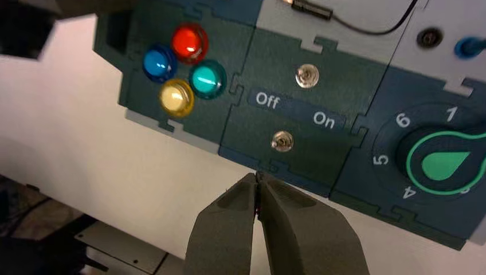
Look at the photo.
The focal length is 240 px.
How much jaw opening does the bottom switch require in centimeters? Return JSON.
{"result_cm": 1.7}
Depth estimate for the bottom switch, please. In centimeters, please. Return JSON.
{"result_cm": 19.8}
